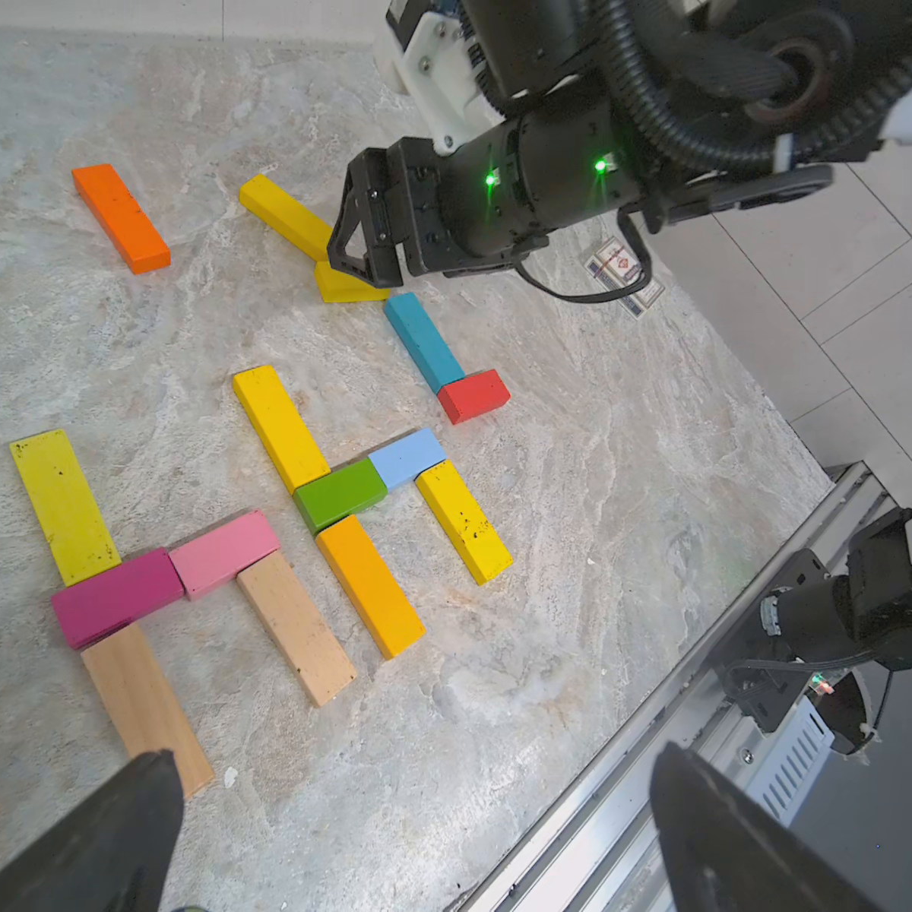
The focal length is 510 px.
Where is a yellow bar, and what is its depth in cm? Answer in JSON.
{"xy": [52, 476], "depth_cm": 29.1}
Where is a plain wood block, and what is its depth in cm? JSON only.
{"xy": [270, 584], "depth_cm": 31.1}
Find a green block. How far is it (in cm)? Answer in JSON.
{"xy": [351, 489], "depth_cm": 35.5}
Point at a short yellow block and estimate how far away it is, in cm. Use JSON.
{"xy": [467, 527], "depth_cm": 37.7}
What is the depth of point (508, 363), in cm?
47.2
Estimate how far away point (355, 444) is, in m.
0.380
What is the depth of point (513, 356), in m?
0.479
